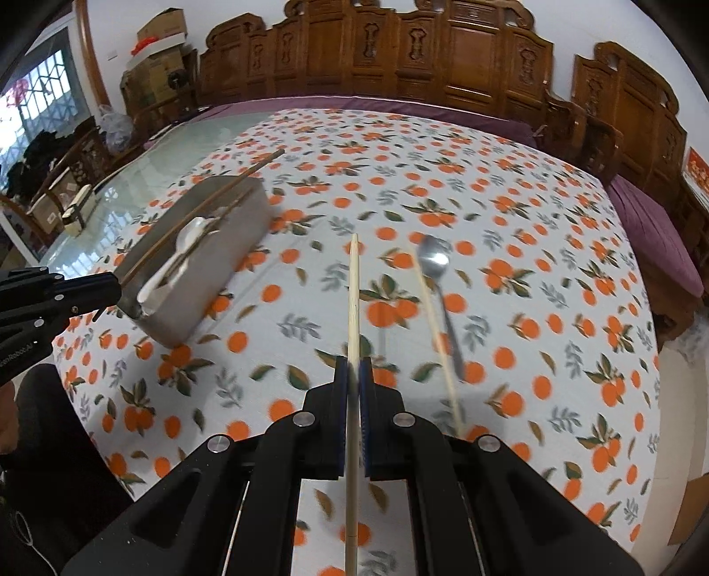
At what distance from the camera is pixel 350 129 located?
48.0cm

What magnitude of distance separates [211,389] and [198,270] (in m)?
0.11

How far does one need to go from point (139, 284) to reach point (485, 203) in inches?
18.01

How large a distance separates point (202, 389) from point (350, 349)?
0.513 feet

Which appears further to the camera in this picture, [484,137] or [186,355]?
[484,137]

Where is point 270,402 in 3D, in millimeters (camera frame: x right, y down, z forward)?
(-64, 80, 195)

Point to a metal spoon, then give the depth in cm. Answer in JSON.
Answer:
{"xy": [437, 275], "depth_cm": 25.4}

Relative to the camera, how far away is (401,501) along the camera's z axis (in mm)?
148

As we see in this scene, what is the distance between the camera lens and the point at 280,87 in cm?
114.5

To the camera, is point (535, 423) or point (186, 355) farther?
point (186, 355)

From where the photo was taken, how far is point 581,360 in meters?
0.19

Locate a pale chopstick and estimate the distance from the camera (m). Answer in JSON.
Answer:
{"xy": [353, 310], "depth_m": 0.143}

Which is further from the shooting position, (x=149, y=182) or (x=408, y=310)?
(x=149, y=182)

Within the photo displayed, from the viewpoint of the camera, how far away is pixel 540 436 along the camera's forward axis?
0.16m

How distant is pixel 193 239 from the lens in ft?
0.92

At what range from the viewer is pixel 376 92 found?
100.1cm

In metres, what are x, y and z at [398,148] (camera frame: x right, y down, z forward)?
(0.079, -0.262, 0.418)

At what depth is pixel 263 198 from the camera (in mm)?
280

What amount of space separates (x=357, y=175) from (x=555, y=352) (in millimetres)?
336
